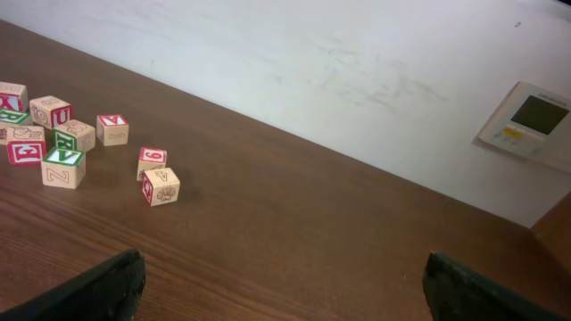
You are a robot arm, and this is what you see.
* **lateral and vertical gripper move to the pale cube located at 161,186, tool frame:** left by 13.5 centimeters, then down by 8.9 centimeters
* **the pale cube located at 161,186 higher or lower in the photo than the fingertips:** higher
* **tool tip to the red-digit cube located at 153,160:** 29.9 centimeters
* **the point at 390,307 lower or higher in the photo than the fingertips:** lower
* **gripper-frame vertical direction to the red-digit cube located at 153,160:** down
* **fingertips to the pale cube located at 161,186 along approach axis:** 20.5 centimeters
